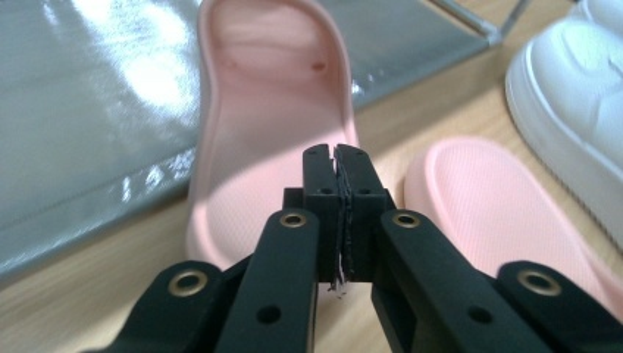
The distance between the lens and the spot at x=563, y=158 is 0.23 metres.
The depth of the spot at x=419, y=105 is 0.27 metres.
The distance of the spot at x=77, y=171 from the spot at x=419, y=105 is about 0.25 metres.
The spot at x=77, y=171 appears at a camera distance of 0.19 metres.
